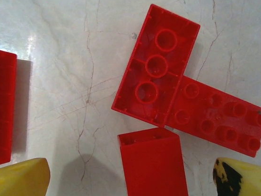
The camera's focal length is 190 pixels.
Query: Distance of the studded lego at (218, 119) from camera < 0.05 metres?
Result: No
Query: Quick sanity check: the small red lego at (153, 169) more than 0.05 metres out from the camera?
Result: Yes
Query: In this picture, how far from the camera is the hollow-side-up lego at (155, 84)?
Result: 0.104 metres
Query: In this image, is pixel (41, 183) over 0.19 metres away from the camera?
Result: No
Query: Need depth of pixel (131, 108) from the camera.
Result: 0.107 metres
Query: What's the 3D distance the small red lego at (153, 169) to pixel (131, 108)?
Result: 0.035 metres
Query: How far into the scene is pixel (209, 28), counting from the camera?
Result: 0.132 metres
